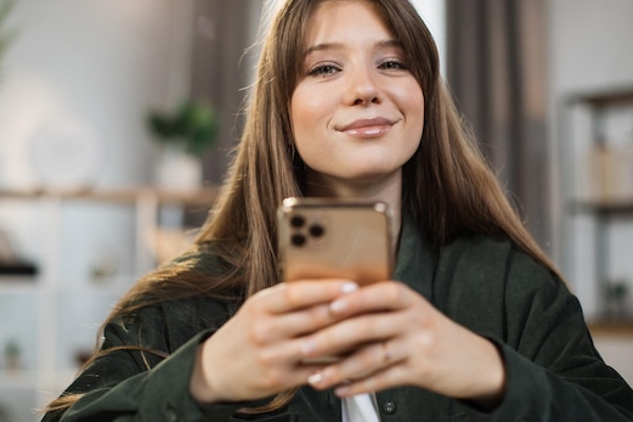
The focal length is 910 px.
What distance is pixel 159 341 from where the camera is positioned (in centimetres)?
120

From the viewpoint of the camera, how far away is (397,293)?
2.38 feet

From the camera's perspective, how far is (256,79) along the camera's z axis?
4.45 feet

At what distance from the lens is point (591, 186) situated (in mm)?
4129

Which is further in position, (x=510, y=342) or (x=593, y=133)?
(x=593, y=133)

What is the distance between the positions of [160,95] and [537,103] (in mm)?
2437

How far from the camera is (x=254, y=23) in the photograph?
18.4 feet

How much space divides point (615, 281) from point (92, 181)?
9.34 feet

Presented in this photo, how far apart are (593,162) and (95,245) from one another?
2.79m

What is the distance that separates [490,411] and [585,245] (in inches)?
143

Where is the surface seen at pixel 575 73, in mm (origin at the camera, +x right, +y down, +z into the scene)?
(1261, -669, 4421)

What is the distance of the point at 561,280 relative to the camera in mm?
1264

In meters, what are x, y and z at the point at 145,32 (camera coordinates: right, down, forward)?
(-1.07, -1.12, 5.68)

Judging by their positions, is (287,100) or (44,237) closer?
(287,100)

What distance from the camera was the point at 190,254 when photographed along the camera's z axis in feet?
4.38

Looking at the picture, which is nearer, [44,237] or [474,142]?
[474,142]

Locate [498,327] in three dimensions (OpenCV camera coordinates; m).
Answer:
(0.24, 0.16, 1.22)

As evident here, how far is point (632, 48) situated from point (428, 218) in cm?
333

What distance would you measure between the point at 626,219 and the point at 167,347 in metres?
3.46

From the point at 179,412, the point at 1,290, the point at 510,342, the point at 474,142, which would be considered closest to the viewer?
the point at 179,412

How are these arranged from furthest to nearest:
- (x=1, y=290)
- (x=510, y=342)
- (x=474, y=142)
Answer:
1. (x=1, y=290)
2. (x=474, y=142)
3. (x=510, y=342)

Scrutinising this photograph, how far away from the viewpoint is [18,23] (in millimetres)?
5016

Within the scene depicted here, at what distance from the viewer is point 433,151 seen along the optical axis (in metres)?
1.34
